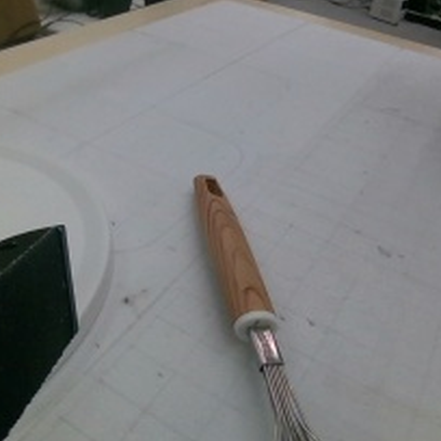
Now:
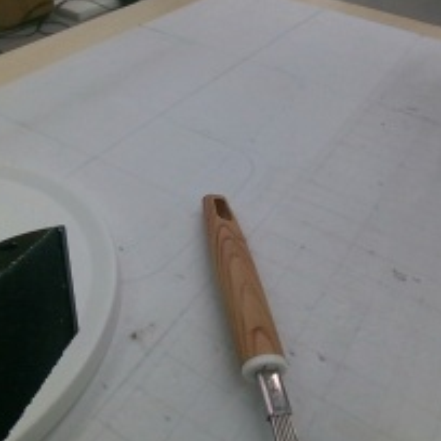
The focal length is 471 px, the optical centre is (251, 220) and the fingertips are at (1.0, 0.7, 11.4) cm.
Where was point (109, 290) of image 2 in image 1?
[101, 260]
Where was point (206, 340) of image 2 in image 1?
[198, 305]
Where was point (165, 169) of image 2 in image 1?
[156, 154]
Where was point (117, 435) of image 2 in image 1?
[110, 389]
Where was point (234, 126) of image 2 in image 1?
[223, 119]
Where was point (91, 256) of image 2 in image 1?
[84, 227]
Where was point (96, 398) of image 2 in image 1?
[88, 356]
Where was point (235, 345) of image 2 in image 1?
[227, 307]
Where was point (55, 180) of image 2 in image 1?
[48, 160]
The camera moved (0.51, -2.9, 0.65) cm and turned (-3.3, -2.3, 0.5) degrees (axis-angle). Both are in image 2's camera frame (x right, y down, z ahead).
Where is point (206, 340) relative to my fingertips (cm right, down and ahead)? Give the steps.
In image 1: (198, 305)
Lens distortion: small
Corrected for the turn = (198, 305) rotated by (3.3, 2.3, -0.5) degrees = (218, 277)
Shift in y = 277 - 340 = -63 px
Pixels from centre = 277 - 220 = 57 px
Depth = (focal length * move down - pixels from centre * move ahead) / shift = (471 * (-2.9) - 57 * 0.65) / (-63) = (-1365.9 - 37.05) / (-63) = -1402.95 / (-63) = 22.3 cm
Right of the camera = (x - centre x) * depth / focal length = (206 - 251) * 22.3 / 471 = -2.1 cm
Down from the camera = (y - centre y) * depth / focal length = (340 - 220) * 22.3 / 471 = 5.7 cm
Offset = (right, down, depth) - fingertips = (-2.1, 5.7, 22.3) - (1.0, 0.7, 11.4) = (-3.1, 5.0, 10.9) cm
If I closed now, would that point be between the fingertips? no
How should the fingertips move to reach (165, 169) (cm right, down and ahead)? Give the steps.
In image 1: (156, 154)
Lens distortion: small
Corrected for the turn = (156, 154) rotated by (3.3, 2.3, -0.5) degrees = (174, 127)
Shift in y = 127 - 169 = -42 px
Pixels from centre = 127 - 220 = -93 px
Depth = (focal length * move down - pixels from centre * move ahead) / shift = (471 * (-2.9) - (-93) * 0.65) / (-42) = (-1365.9 - (-60.45)) / (-42) = -1305.45 / (-42) = 31.1 cm
Right of the camera = (x - centre x) * depth / focal length = (165 - 251) * 31.1 / 471 = -5.7 cm
Down from the camera = (y - centre y) * depth / focal length = (169 - 220) * 31.1 / 471 = -3.4 cm
Offset = (right, down, depth) - fingertips = (-5.7, -3.4, 31.1) - (1.0, 0.7, 11.4) = (-6.7, -4.1, 19.7) cm
If I closed now, would that point be between the fingertips? no
